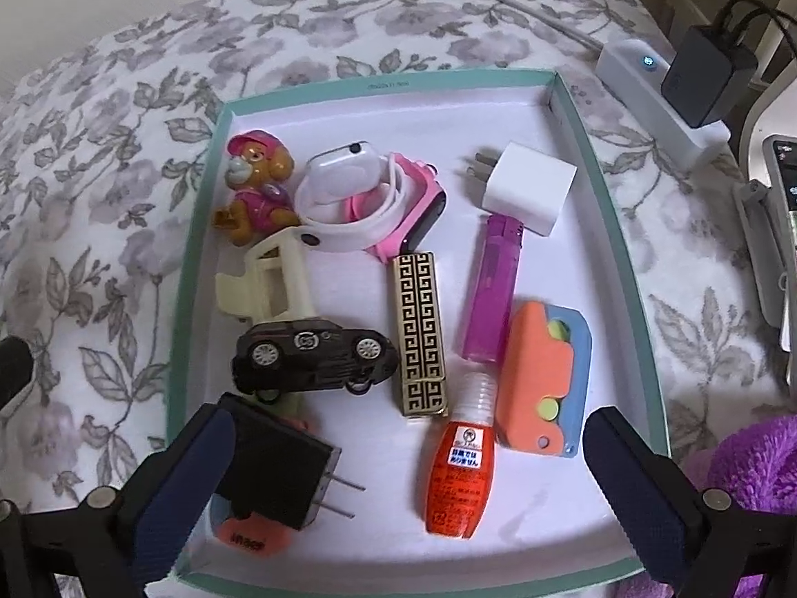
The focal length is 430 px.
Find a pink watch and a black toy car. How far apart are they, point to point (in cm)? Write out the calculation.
Pink watch: at (430, 197), depth ≈ 22.2 cm
Black toy car: at (315, 353), depth ≈ 17.0 cm
Offset across the image ≈ 8.9 cm
Depth offset = 22.2 - 17.0 = 5.2 cm
Total distance = sqrt(offset across the image^2 + depth offset^2) = sqrt(8.9^2 + 5.2^2) = 10.3 cm
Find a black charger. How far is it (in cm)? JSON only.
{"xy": [709, 75], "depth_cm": 18.9}
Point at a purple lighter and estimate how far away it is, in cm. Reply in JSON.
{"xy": [487, 328], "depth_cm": 20.2}
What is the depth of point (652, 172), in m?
0.247
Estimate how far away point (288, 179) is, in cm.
25.7
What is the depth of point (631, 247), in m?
0.227
